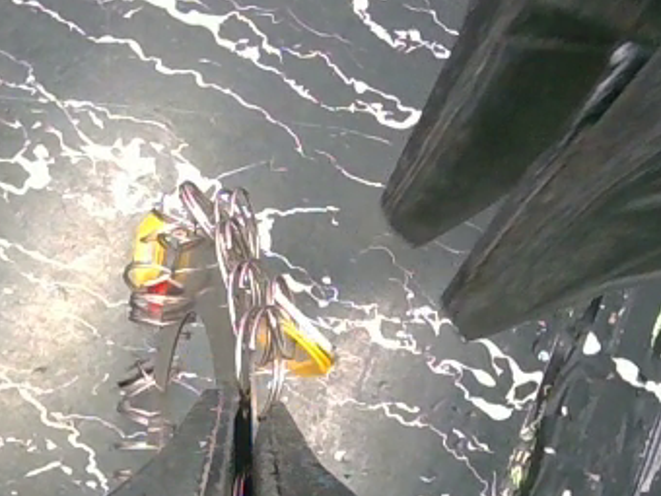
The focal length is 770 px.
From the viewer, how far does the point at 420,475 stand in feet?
1.411

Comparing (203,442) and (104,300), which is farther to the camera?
(104,300)

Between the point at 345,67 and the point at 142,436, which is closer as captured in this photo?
the point at 142,436

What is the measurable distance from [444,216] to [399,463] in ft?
0.958

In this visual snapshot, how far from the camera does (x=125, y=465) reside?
1.253 ft

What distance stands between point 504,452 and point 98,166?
0.285 m

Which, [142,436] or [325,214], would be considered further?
[325,214]

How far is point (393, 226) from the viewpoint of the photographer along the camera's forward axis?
0.165 m

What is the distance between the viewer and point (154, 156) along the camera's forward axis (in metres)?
0.427

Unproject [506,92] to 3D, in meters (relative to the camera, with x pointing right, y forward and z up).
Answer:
(0.032, 0.149, 0.029)

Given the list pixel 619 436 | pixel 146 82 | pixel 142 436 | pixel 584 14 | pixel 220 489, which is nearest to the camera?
pixel 220 489

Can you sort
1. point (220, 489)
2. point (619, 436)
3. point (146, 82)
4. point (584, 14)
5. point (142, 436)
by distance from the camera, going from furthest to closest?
1. point (619, 436)
2. point (146, 82)
3. point (142, 436)
4. point (584, 14)
5. point (220, 489)

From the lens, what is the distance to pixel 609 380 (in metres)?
0.484

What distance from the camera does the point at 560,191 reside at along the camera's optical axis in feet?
0.427

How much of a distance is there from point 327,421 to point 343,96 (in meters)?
0.194

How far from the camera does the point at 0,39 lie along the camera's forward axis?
1.368 feet

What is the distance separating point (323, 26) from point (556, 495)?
0.315 meters

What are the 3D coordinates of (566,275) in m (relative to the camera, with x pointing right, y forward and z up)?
(0.041, 0.139, -0.005)

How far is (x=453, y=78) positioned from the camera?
0.149 meters

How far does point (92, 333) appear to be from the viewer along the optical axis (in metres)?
0.393

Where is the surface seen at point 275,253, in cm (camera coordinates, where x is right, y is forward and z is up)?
(-3.2, 43.5, -0.4)

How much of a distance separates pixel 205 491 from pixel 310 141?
0.379 metres

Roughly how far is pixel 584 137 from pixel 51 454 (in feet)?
1.082
